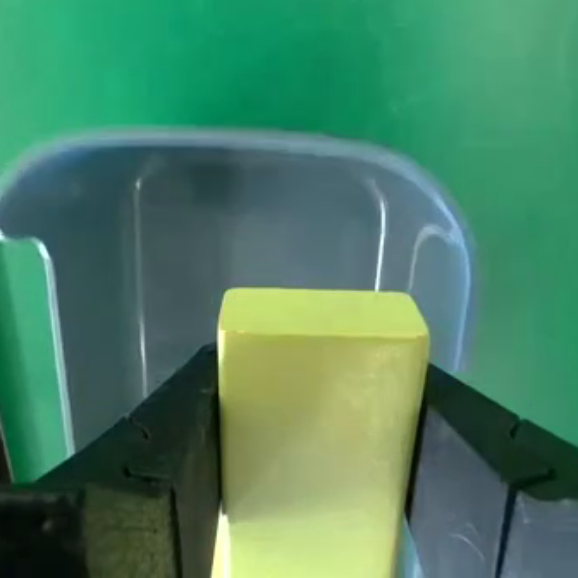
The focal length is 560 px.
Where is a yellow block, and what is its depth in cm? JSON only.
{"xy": [322, 346], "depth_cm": 7.4}
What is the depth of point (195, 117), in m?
0.167
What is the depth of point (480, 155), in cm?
15.7
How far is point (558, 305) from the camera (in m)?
0.167
